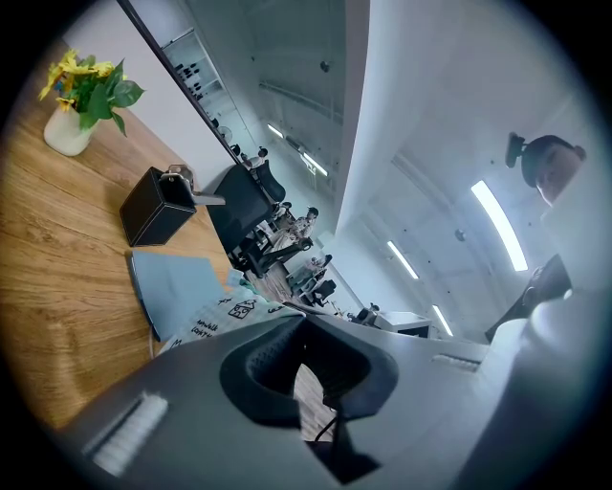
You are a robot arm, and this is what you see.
Compute the depth of the surface at x=392, y=306 in camera coordinates.
~3.73 metres.
How far from the surface at x=404, y=149 is the surface at x=412, y=262?
~2.97 metres.
quick q: the surface at x=404, y=149 under 1 metre from the cam? (Y/N)
N.
Please tell me the depth of the surface at x=412, y=262 as seen from the camera.
~3.54 metres.
